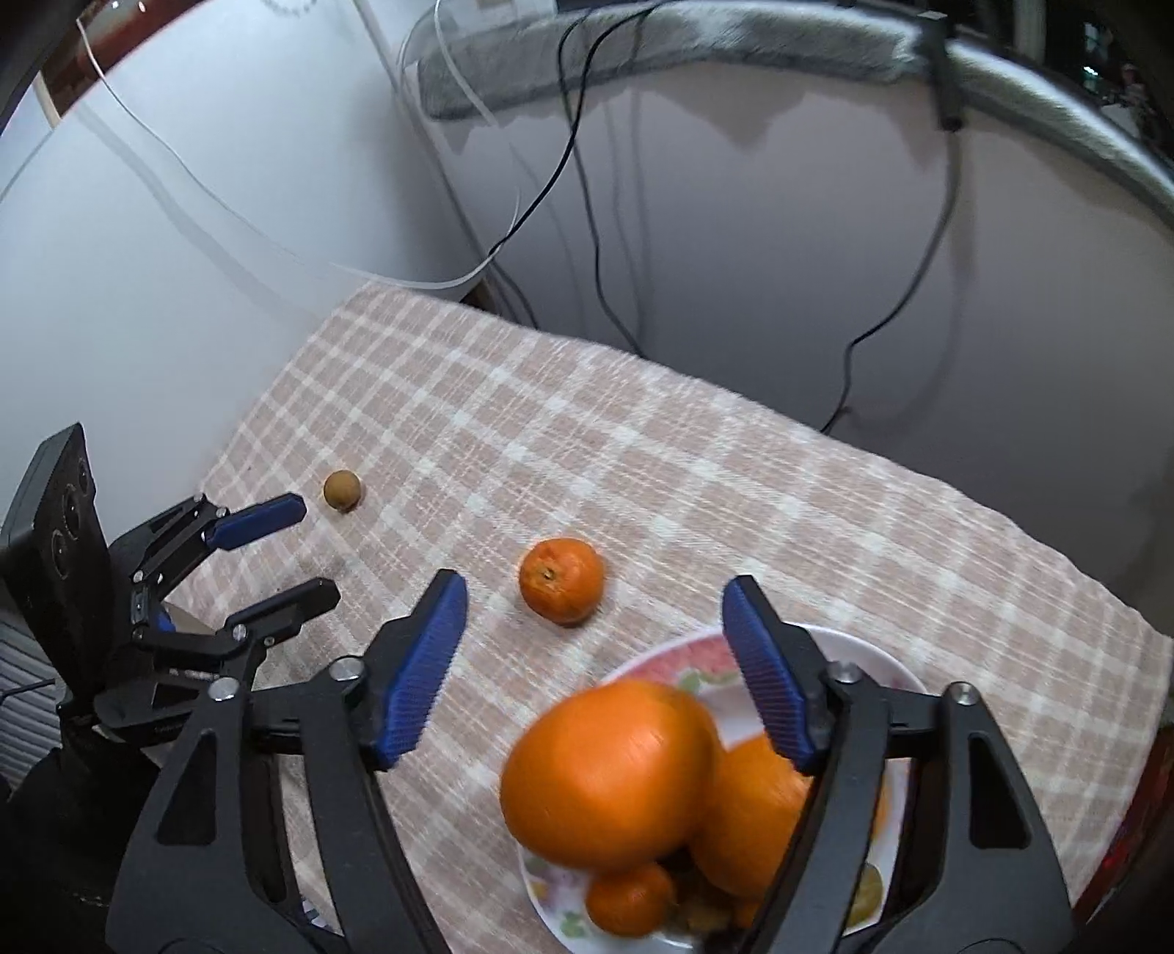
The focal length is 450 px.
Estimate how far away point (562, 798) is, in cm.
9.7
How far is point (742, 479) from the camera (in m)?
0.22
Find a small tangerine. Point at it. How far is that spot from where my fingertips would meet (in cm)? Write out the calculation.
Where the fingertips would meet: at (594, 587), depth ≈ 12.9 cm
Small tangerine: at (562, 580), depth ≈ 18.5 cm
Ahead = object depth - fingertip depth = 18.5 - 12.9 = 5.6 cm
Right of the fingertips ≈ -1.3 cm
Down from the fingertips ≈ 1.3 cm
Total distance = √(ahead² + right² + down²) = √(5.6² + (-1.3)² + 1.3²) = 5.9 cm
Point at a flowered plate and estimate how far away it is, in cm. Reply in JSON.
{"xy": [661, 654], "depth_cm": 15.8}
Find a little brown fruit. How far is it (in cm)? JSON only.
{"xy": [343, 490], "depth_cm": 25.7}
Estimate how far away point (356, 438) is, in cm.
29.9
